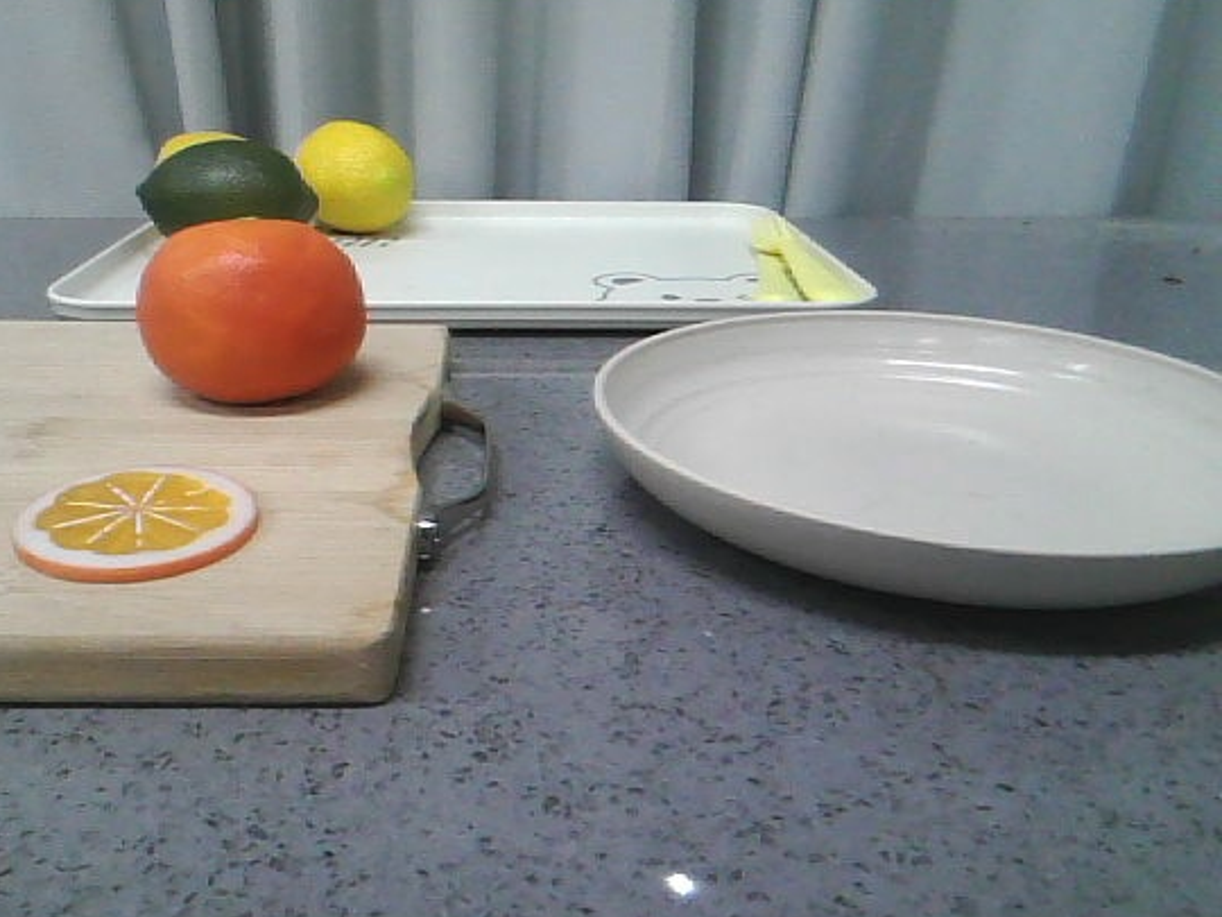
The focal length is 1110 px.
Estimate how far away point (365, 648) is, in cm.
23.0
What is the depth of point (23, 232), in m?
0.758
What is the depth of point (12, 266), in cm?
77.3
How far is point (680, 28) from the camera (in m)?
0.711
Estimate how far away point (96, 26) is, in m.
0.707
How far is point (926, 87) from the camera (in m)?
0.790
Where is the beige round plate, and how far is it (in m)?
(1100, 449), 0.356 m
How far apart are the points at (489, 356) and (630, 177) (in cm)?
31.2
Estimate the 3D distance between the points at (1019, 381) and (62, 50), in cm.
60.7
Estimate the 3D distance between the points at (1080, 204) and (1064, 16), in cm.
12.4
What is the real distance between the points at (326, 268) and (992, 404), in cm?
23.6
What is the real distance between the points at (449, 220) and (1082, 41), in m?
0.441
